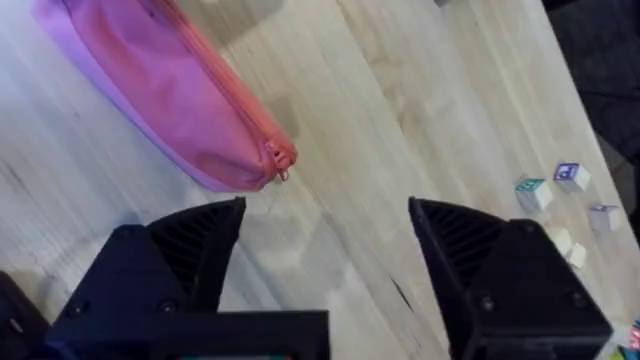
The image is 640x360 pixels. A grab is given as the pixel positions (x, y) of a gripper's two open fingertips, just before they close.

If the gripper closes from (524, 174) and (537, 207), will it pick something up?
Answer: Yes

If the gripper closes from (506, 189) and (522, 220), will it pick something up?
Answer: No

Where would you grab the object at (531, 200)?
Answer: [[517, 170], [541, 212]]

